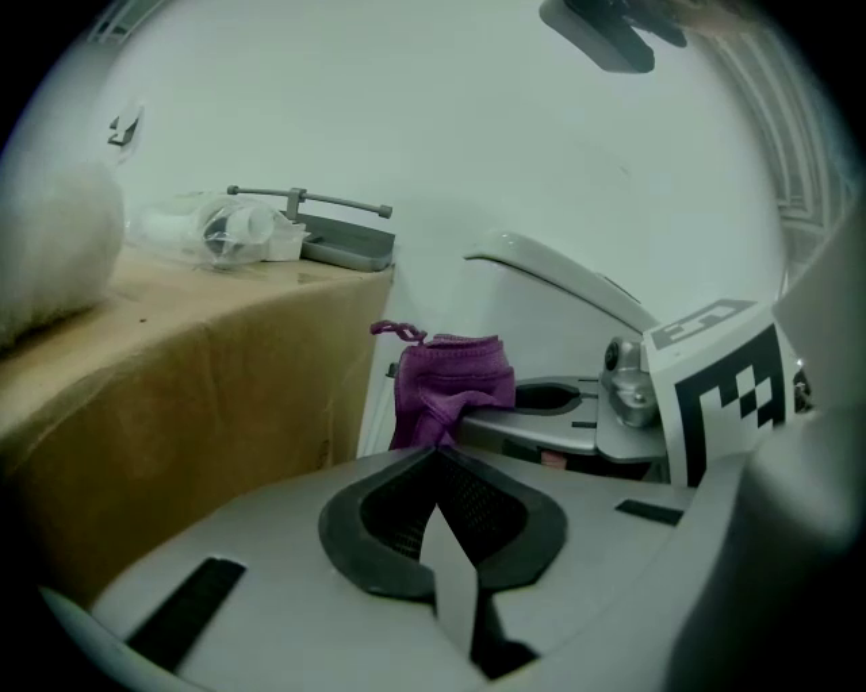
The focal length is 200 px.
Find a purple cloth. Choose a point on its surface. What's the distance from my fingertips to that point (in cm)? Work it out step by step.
Where the fingertips would meet: pixel (447, 438), depth ≈ 11.0 cm
Purple cloth: pixel (449, 373), depth ≈ 11.9 cm
Ahead = object depth − fingertip depth = 11.9 − 11.0 = 0.9 cm
Right of the fingertips ≈ 0.1 cm
Down from the fingertips ≈ -3.6 cm
Distance = √(ahead² + right² + down²) = √(0.9² + 0.1² + (-3.6)²) = 3.7 cm
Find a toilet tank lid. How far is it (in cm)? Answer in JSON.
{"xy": [516, 250], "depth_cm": 14.0}
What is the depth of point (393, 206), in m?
0.308
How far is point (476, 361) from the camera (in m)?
0.119
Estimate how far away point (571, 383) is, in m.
0.134
